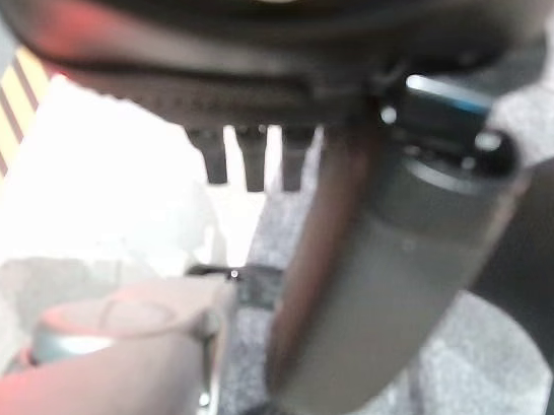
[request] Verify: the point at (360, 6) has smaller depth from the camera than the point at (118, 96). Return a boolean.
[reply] True
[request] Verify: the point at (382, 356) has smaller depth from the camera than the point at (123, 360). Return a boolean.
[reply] True
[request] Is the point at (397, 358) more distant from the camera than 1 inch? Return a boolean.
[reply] True
